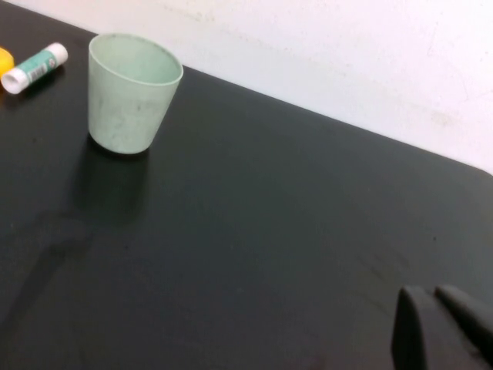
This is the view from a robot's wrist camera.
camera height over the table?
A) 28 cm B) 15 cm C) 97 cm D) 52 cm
A
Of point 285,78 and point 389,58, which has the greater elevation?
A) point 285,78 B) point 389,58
B
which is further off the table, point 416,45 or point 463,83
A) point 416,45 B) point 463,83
A
